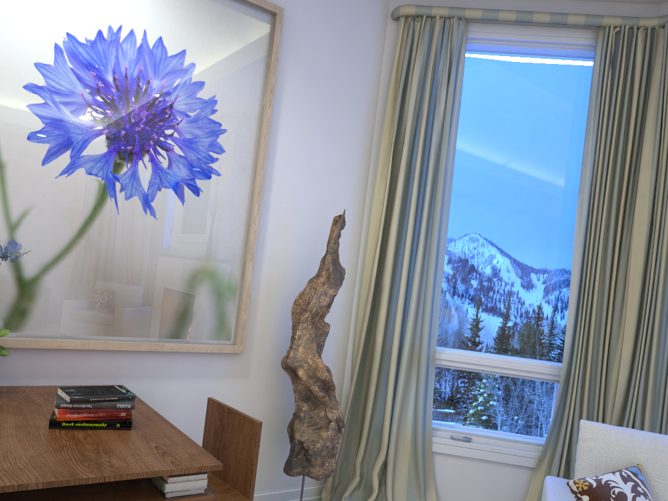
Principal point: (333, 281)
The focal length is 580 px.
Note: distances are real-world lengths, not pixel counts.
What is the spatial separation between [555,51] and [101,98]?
2027 mm

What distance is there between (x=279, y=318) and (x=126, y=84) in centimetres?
112

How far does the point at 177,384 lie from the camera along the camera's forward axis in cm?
231

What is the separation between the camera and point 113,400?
1.62 m

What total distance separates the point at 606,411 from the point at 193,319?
1838 millimetres

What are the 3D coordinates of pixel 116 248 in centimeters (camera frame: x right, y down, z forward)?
(-80, -12, 213)

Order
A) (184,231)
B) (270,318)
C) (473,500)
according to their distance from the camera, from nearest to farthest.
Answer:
(184,231) → (270,318) → (473,500)

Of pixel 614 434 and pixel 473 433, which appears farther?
pixel 473 433

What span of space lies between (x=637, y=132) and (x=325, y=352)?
1.72 m

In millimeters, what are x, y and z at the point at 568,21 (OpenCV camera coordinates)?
(1053, -1169, 2593)

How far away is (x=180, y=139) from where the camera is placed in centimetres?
223

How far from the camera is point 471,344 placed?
9.15 feet

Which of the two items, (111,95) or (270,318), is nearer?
(111,95)

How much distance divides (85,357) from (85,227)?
1.54 feet

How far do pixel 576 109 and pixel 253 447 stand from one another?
2.14m

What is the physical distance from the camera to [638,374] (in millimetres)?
2471

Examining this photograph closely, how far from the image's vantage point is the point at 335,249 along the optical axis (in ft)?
8.10

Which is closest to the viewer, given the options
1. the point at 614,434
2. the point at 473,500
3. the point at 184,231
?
the point at 614,434

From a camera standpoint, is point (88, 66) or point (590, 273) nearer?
point (88, 66)

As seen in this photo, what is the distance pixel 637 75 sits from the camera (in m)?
2.56

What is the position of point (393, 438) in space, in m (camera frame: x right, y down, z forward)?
(0.27, 0.72, 2.65)

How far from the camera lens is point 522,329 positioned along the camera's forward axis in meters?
2.75

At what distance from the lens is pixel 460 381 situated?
8.97ft
